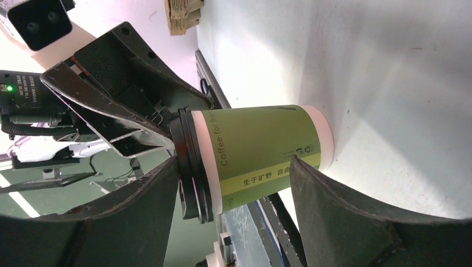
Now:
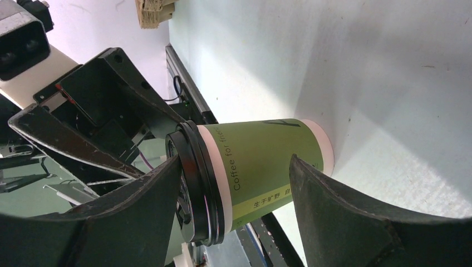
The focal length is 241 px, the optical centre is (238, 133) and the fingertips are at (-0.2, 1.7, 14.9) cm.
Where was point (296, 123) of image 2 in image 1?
[293, 107]
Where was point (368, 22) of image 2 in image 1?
[359, 8]
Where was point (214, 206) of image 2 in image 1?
[201, 186]
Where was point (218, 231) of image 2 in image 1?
[207, 207]
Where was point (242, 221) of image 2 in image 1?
[234, 199]
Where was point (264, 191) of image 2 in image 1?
[255, 170]
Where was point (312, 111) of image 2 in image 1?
[313, 102]
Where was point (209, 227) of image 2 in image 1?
[198, 204]
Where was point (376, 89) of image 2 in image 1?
[370, 77]
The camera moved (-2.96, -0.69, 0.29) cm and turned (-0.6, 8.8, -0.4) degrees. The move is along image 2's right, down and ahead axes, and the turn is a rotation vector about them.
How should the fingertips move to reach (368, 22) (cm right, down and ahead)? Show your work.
Match in image 1: (359, 8)
Lens distortion: small
Without the rotation = (359, 8) rotated by (0.6, -8.8, 0.4) degrees = (317, 13)
Parallax in x = 317 - 368 = -51 px
Pixels from centre = 317 - 238 = 79 px
Depth = (focal length * move right - pixels from centre * move ahead) / parallax = (241 * (-2.96) - 79 * 0.29) / (-51) = (-713.36 - 22.91) / (-51) = -736.27 / (-51) = 14.4 cm
Right of the camera = (x - centre x) * depth / focal length = (368 - 238) * 14.4 / 241 = 7.8 cm
Down from the camera = (y - centre y) * depth / focal length = (22 - 133) * 14.4 / 241 = -6.6 cm
Offset = (right, down, depth) - fingertips = (7.8, -6.6, 14.4) - (-0.2, 1.7, 14.9) = (8.0, -8.3, -0.5) cm
Is that point where the fingertips would close? no
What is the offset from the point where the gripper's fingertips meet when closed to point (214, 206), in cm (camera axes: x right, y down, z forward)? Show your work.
Match in image 1: (201, 186)
Lens distortion: small
Without the rotation = (201, 186) rotated by (0.6, -8.8, 0.4) degrees = (162, 185)
Parallax in x = 162 - 214 = -52 px
Pixels from centre = 162 - 238 = -76 px
Depth = (focal length * move right - pixels from centre * move ahead) / parallax = (241 * (-2.96) - (-76) * 0.29) / (-52) = (-713.36 - (-22.04)) / (-52) = -691.32 / (-52) = 13.3 cm
Right of the camera = (x - centre x) * depth / focal length = (214 - 238) * 13.3 / 241 = -1.3 cm
Down from the camera = (y - centre y) * depth / focal length = (206 - 133) * 13.3 / 241 = 4.0 cm
Offset = (right, down, depth) - fingertips = (-1.3, 4.0, 13.3) - (-0.2, 1.7, 14.9) = (-1.1, 2.3, -1.6) cm
Is that point where the fingertips would close? maybe
